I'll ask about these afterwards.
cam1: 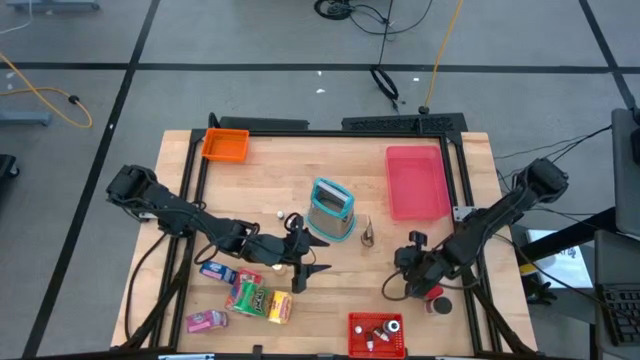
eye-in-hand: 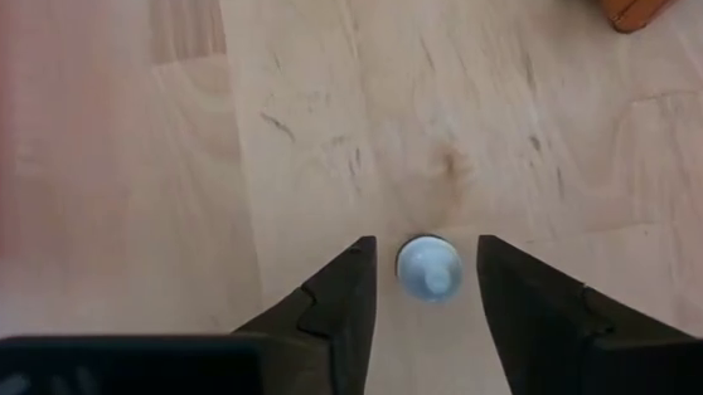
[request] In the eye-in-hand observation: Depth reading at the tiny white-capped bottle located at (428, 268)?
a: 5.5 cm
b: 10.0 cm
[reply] b
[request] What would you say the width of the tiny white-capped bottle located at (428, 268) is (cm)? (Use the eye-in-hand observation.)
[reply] 1.6 cm
